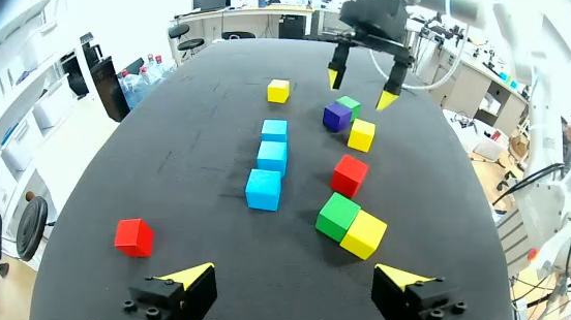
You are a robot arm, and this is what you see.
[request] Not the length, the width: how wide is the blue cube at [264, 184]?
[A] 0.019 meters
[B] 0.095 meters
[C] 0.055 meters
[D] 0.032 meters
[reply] [D]
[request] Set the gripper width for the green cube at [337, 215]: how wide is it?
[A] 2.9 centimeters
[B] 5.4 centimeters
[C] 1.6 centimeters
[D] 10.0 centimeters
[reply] [A]
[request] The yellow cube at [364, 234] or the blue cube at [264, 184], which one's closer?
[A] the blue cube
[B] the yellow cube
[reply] [B]
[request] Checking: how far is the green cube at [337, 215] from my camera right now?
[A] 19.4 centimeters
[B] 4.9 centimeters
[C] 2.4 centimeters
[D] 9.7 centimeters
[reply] [A]
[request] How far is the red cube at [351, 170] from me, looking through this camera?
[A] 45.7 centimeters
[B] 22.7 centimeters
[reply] [B]
